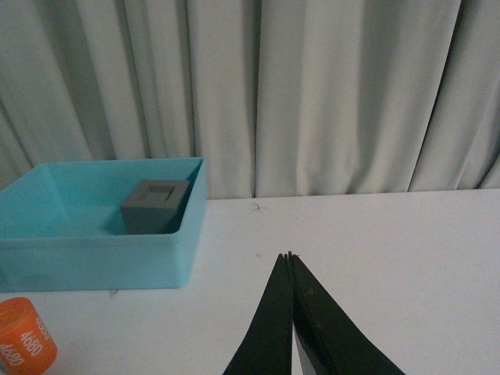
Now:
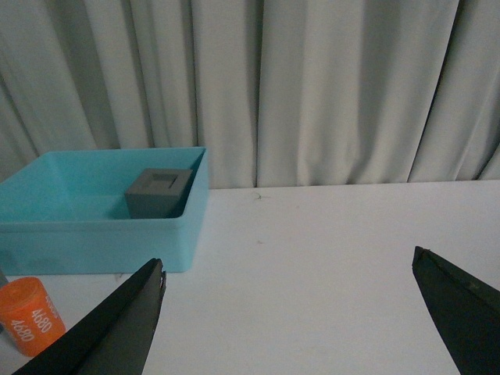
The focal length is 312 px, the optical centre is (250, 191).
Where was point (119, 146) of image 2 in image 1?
[114, 156]
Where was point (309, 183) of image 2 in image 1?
[309, 193]
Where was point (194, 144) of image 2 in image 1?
[191, 154]
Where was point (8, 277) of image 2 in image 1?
out of view
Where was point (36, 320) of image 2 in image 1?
[25, 343]
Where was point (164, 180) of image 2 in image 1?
[160, 192]
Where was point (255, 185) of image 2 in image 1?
[254, 195]
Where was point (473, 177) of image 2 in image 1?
[474, 186]
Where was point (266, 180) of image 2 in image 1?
[264, 190]
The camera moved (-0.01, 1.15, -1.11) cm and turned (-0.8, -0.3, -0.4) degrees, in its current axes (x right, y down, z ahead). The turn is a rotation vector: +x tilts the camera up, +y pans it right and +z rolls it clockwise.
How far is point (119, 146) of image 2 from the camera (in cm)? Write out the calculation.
Match in image 1: (114, 156)
Lens distortion: small
With the camera's turn undone = (114, 156) rotated by (0.8, 0.3, 0.4) degrees = (116, 151)
Shift in y = 151 - 146 = 5 px, too small to triangulate
Depth: about 61.3 cm
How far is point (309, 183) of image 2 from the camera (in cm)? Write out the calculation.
Match in image 1: (309, 193)
Lens distortion: small
With the camera's turn undone = (309, 193) rotated by (0.8, 0.3, 0.4) degrees = (311, 189)
Shift in y = 189 - 183 = 6 px, too small to triangulate
Depth: about 66.8 cm
